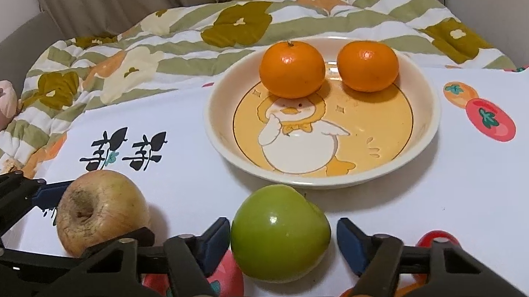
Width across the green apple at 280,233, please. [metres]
0.044 m.

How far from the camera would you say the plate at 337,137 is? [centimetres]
21.5 cm.

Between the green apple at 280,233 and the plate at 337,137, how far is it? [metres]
0.122 m.

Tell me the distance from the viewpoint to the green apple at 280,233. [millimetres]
112 mm.

